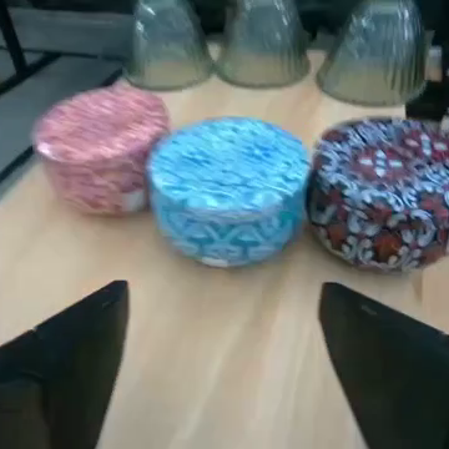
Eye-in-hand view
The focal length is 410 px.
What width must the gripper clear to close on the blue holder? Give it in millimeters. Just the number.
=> 58
